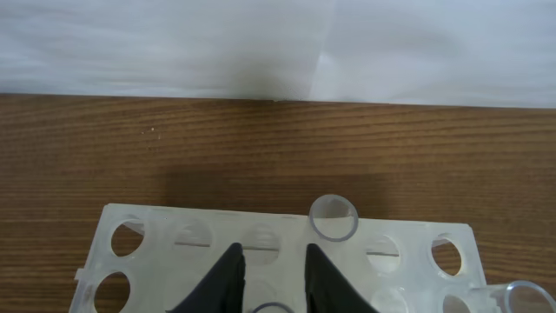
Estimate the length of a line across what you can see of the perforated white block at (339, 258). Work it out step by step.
True size ≈ 18.3 cm
Edge pixels: (88, 258), (479, 258)
Size in pixels = 479 - 88 = 391 px
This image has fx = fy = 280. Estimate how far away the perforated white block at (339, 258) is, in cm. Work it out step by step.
Depth = focal length * true size / size in pixels = 280 * 18.3 / 391 = 13.1 cm
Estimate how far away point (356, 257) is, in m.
0.131
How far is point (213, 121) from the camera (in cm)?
26.9
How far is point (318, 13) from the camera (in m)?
0.199
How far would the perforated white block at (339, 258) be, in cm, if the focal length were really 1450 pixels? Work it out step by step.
Depth = focal length * true size / size in pixels = 1450 * 18.3 / 391 = 67.9 cm
